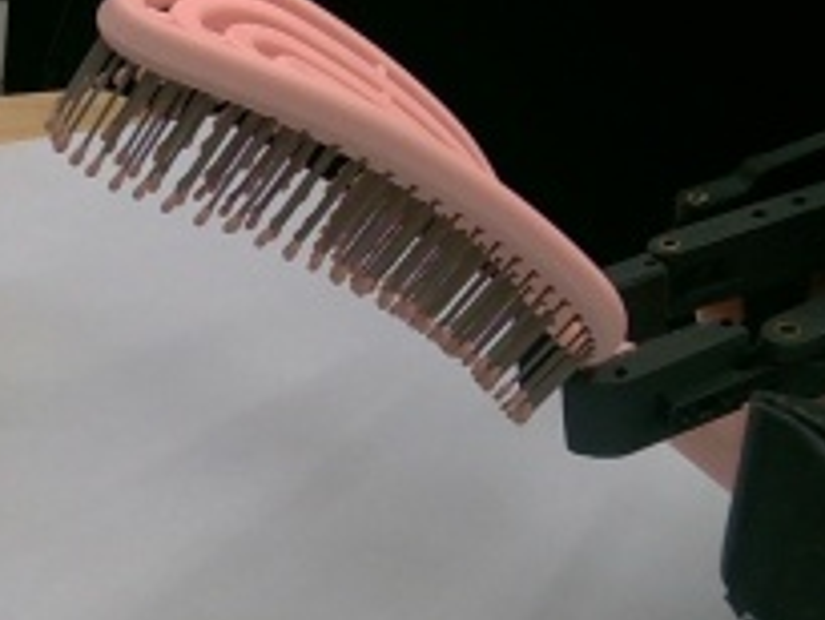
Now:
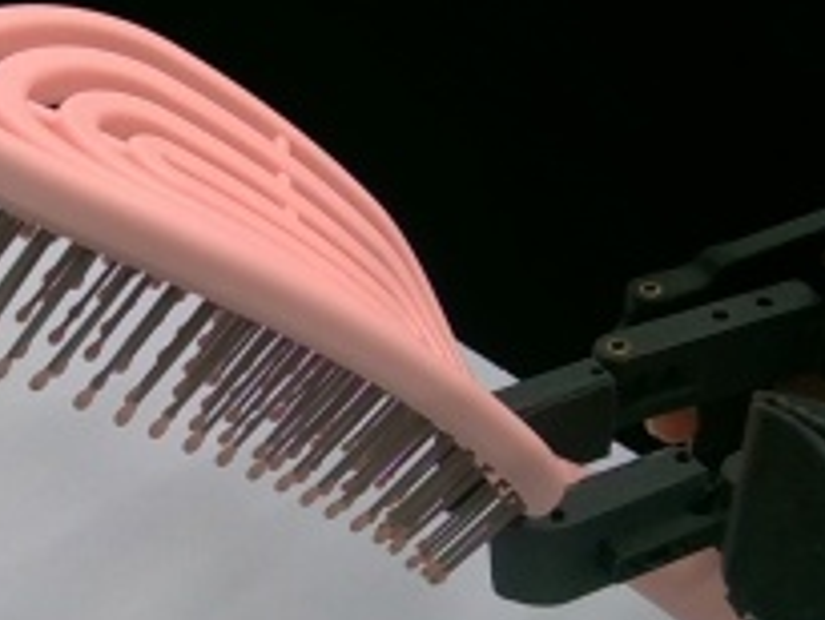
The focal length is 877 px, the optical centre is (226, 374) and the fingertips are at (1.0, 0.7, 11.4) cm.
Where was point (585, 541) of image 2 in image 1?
[645, 393]
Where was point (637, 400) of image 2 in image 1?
[687, 292]
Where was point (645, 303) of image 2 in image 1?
[693, 209]
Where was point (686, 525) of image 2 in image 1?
[731, 378]
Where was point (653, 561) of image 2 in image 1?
[704, 412]
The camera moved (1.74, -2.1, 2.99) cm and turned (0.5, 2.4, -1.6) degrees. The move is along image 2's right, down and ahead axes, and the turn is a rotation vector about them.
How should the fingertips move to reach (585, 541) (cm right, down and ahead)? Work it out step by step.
In image 1: (645, 393)
Lens distortion: small
Corrected for the turn = (645, 393) rotated by (-0.5, -2.4, 1.6) degrees = (600, 411)
Parallax in y = 411 - 541 = -130 px
Pixels from centre = 411 - 374 = 37 px
Depth = (focal length * move down - pixels from centre * move ahead) / parallax = (877 * (-2.1) - 37 * 2.99) / (-130) = (-1841.7 - 110.63) / (-130) = -1952.33 / (-130) = 15.0 cm
Right of the camera = (x - centre x) * depth / focal length = (585 - 226) * 15.0 / 877 = 6.1 cm
Down from the camera = (y - centre y) * depth / focal length = (541 - 374) * 15.0 / 877 = 2.9 cm
Offset = (right, down, depth) - fingertips = (6.1, 2.9, 15.0) - (1.0, 0.7, 11.4) = (5.1, 2.2, 3.6) cm
Between the fingers? no
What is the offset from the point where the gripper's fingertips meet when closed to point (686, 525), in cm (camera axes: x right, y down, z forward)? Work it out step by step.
In image 1: (731, 378)
Lens distortion: small
Corrected for the turn = (731, 378) rotated by (-0.5, -2.4, 1.6) degrees = (683, 399)
Parallax in y = 399 - 525 = -126 px
Pixels from centre = 399 - 374 = 25 px
Depth = (focal length * move down - pixels from centre * move ahead) / parallax = (877 * (-2.1) - 25 * 2.99) / (-126) = (-1841.7 - 74.75) / (-126) = -1916.45 / (-126) = 15.2 cm
Right of the camera = (x - centre x) * depth / focal length = (686 - 226) * 15.2 / 877 = 8.0 cm
Down from the camera = (y - centre y) * depth / focal length = (525 - 374) * 15.2 / 877 = 2.6 cm
Offset = (right, down, depth) - fingertips = (8.0, 2.6, 15.2) - (1.0, 0.7, 11.4) = (7.0, 1.9, 3.8) cm
Between the fingers? no
